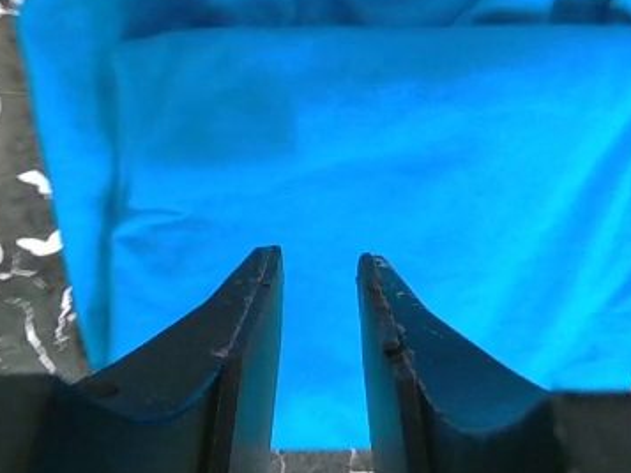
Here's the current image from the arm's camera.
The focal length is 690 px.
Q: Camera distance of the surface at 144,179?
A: 17.2 centimetres
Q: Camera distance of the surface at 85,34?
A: 16.7 centimetres
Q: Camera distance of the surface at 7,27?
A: 17.7 centimetres
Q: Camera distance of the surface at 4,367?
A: 23.6 centimetres
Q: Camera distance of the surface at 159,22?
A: 17.1 centimetres
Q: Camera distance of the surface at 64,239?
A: 20.7 centimetres
